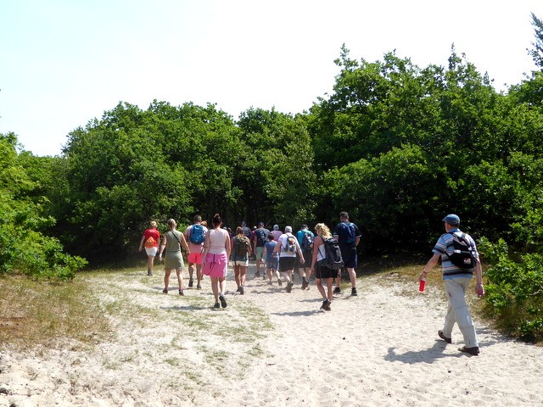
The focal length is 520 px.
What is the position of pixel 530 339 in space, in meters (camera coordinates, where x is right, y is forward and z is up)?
(4.17, 8.66, -2.20)

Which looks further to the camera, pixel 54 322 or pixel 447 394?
pixel 54 322

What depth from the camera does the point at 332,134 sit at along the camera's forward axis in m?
28.7

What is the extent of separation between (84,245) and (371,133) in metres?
15.8

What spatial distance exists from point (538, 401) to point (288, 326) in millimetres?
4739

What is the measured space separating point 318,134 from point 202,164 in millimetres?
7376

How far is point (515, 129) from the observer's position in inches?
796

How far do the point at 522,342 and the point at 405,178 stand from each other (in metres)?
11.5

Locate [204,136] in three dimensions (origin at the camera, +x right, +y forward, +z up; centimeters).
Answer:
(-451, 3469, 444)

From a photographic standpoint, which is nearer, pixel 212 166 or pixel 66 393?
pixel 66 393

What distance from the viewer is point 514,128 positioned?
2021 centimetres

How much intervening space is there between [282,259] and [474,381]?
27.3ft

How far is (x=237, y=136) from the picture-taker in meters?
37.3

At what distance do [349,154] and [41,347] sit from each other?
20175 mm

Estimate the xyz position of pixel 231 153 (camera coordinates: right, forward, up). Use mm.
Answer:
(-2711, 34939, 3383)

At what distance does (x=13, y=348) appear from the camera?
6.12 meters

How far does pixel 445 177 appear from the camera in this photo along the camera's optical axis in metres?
19.5

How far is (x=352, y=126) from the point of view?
27.2 meters

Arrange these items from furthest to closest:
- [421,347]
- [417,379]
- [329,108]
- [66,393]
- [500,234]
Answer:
[329,108] > [500,234] > [421,347] > [417,379] > [66,393]

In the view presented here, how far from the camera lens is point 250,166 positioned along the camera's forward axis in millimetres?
34943

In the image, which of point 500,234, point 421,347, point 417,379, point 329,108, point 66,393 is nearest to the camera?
point 66,393

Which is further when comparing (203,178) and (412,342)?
(203,178)

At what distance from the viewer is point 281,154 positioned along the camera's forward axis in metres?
28.5
